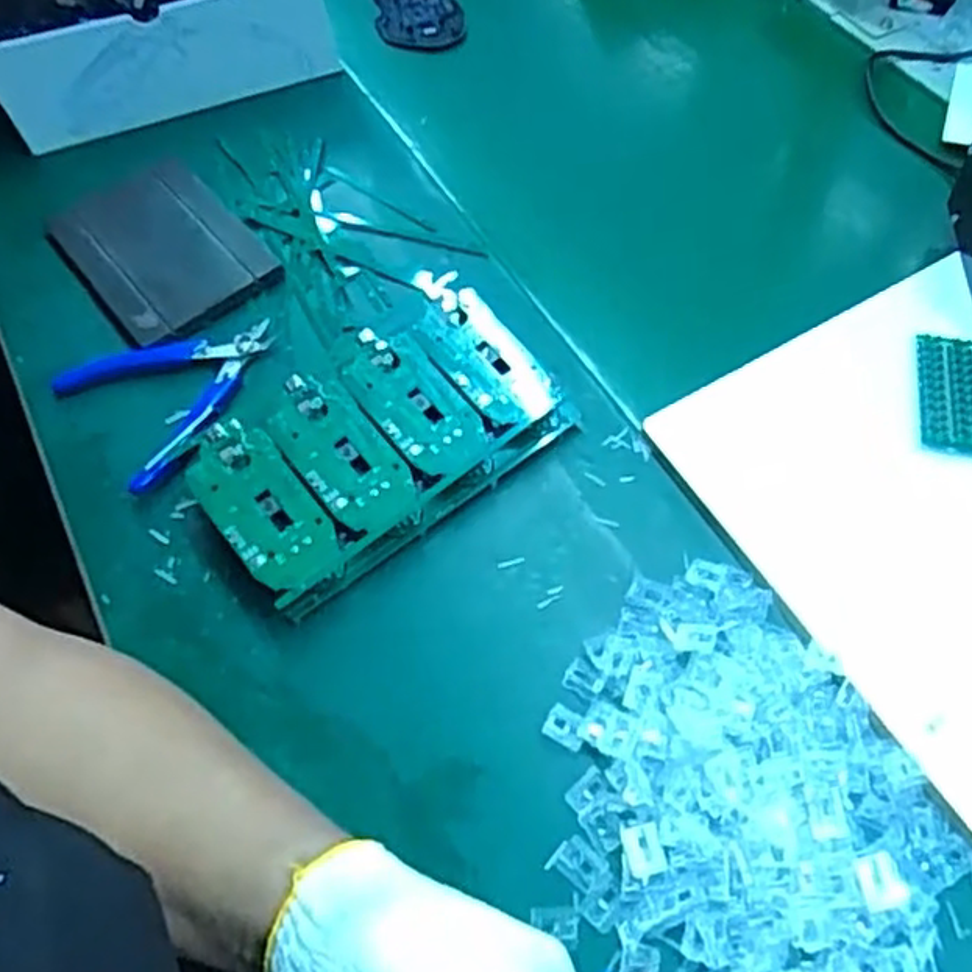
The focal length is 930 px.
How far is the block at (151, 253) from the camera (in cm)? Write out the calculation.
Endpoints: (109, 183), (214, 319)
True size: about 10.9 cm
Size in pixels = sqrt((214 - 109)^2 + (319 - 183)^2) = 172 px
Depth = focal length * true size / size in pixels = 930 * 10.9 / 172 = 58.9 cm
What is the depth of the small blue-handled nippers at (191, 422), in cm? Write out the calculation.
Endpoints: (52, 390), (269, 320)
True size: about 12.7 cm
Size in pixels = sqrt((269 - 52)^2 + (390 - 320)^2) = 228 px
Depth = focal length * true size / size in pixels = 930 * 12.7 / 228 = 51.8 cm
